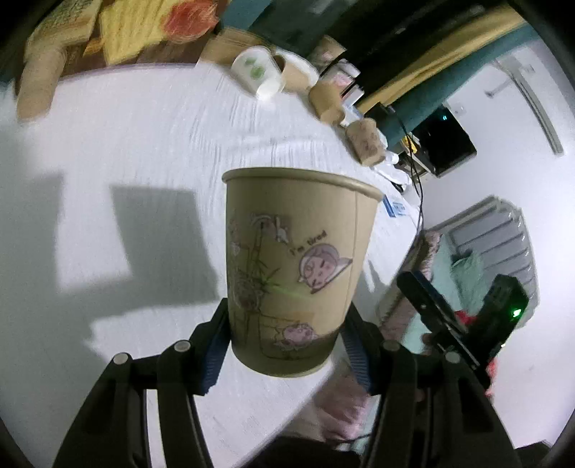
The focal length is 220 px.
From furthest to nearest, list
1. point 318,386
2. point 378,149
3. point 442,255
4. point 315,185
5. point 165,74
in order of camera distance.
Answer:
point 442,255, point 378,149, point 165,74, point 318,386, point 315,185

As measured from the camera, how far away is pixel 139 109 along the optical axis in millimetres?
181

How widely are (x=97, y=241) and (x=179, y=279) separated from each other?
0.245 feet

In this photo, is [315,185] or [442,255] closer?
[315,185]

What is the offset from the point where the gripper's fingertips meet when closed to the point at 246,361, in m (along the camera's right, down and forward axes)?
(-0.017, 0.018, -0.039)

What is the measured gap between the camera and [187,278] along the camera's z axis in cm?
15.9

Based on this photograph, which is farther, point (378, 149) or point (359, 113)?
point (359, 113)

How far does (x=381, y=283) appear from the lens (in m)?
0.305

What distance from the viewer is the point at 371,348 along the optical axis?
0.076m

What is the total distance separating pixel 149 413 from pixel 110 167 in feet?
0.668

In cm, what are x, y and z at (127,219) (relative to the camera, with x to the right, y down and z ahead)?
(-12.6, -2.1, 14.4)

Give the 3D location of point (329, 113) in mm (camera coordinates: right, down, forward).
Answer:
(90, -266, 381)

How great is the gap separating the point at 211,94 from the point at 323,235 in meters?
0.312

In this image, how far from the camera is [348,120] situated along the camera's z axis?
1.585ft

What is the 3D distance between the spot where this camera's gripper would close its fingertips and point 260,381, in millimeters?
83

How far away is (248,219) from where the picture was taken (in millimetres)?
75

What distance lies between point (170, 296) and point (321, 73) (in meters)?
0.661

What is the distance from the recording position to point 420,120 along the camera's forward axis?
0.798m

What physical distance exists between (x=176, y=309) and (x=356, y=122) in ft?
1.452

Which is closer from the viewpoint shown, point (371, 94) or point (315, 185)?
point (315, 185)

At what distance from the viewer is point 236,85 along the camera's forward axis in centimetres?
30.3

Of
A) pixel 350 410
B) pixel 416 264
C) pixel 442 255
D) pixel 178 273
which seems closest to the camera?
pixel 178 273

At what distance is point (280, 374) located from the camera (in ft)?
0.287

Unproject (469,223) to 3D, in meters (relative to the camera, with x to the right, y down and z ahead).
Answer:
(1.779, -0.215, 1.569)

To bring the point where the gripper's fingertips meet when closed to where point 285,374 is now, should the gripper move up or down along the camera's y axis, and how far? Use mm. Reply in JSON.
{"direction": "down", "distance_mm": 22}

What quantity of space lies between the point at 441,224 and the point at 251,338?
7.653ft

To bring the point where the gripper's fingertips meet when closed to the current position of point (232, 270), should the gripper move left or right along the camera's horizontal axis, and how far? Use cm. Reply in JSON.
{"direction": "left", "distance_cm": 2.0}
